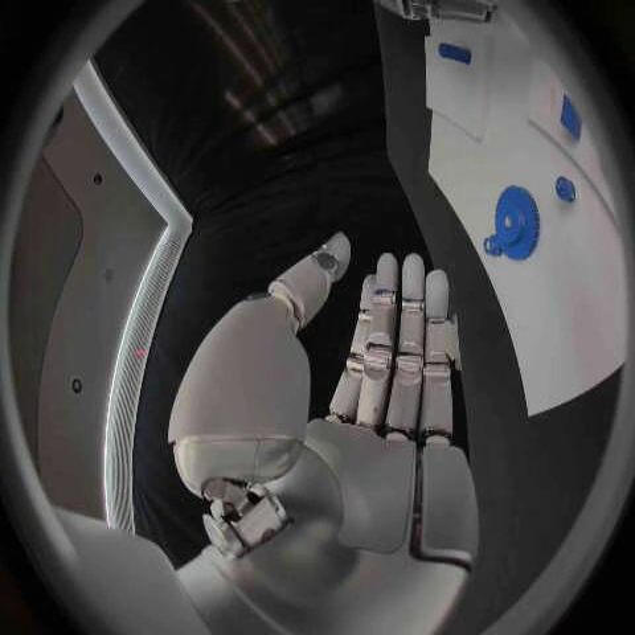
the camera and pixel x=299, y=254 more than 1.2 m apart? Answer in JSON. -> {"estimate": false}
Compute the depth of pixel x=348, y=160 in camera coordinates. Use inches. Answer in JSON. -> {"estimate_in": 36.8}
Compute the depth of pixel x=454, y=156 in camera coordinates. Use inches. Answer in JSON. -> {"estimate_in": 7.2}
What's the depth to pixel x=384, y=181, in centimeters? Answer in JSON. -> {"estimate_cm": 81.6}
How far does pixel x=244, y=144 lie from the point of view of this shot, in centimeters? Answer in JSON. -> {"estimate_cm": 89.6}
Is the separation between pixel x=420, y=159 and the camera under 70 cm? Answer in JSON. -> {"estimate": true}
